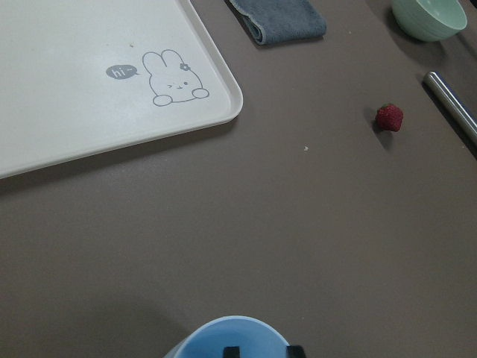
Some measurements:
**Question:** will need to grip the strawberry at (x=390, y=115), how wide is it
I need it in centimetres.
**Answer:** About 3.0 cm.

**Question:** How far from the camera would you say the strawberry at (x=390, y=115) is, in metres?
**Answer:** About 0.416 m.

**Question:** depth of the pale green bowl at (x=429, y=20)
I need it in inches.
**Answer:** About 20.5 in.

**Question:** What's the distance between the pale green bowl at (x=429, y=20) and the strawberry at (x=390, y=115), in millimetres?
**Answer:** About 223 mm.

